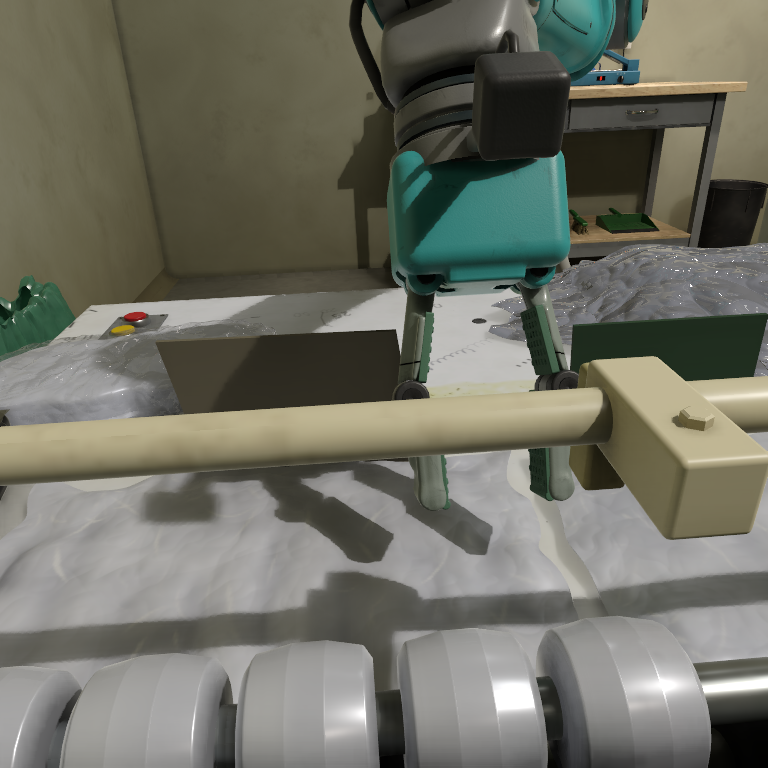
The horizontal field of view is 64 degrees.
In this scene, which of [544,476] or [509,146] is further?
[544,476]

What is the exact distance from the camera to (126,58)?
2.954 meters

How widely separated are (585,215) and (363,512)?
3490mm

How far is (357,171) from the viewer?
326.1cm

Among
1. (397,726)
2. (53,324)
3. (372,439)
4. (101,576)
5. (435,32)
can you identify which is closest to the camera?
(397,726)

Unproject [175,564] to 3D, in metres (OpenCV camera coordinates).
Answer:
(-0.099, 0.086, 0.290)

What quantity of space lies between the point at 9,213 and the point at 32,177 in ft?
0.734

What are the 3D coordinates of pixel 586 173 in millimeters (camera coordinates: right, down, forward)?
(1112, -1156, 3350)

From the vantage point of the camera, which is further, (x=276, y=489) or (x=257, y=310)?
(x=257, y=310)

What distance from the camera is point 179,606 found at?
10.53 inches

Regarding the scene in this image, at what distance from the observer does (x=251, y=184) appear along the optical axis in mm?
3252

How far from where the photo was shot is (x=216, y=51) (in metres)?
2.968

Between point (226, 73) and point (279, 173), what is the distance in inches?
20.60

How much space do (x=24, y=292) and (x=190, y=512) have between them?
1282 mm

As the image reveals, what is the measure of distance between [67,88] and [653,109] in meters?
2.412

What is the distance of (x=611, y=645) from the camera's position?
0.133 metres

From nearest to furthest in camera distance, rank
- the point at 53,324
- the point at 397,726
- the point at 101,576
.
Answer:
the point at 397,726
the point at 101,576
the point at 53,324

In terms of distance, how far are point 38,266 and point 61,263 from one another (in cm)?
17.0

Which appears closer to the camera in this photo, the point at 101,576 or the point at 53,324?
the point at 101,576

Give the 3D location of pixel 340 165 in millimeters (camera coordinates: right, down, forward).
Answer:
(-231, -1161, 3241)

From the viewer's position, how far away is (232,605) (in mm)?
264

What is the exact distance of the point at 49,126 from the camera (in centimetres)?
216.3

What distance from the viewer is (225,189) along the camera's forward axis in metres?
3.253
